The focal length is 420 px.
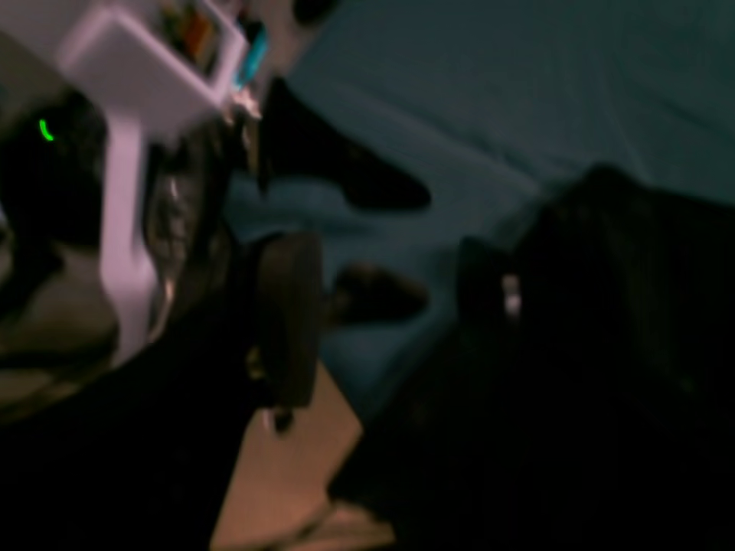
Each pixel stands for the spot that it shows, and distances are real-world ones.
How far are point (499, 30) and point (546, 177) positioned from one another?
130 millimetres

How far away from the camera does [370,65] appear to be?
355 mm

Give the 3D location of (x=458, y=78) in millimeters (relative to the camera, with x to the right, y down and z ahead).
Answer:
(63, -135, 285)

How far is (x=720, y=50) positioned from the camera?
7.29 inches

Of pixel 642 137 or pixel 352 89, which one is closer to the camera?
pixel 642 137

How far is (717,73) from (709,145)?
3.8 centimetres

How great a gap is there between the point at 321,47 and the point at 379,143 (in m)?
0.181

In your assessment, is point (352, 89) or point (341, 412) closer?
point (341, 412)

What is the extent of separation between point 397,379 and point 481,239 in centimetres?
8.7

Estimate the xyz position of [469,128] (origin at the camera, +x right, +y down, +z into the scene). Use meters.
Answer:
(0.065, -0.092, 0.261)

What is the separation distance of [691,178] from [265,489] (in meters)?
0.268

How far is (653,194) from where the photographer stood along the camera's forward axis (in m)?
0.179

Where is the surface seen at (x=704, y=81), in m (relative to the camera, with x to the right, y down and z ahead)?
(0.156, -0.090, 0.184)

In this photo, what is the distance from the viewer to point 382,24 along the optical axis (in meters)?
0.370

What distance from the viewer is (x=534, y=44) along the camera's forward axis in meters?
0.255

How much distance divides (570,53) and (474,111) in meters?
0.062

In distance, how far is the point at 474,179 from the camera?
24.3 cm

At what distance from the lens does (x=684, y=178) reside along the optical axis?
0.573 feet

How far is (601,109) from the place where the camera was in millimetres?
212

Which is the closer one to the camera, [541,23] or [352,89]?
[541,23]

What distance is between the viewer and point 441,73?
297 millimetres
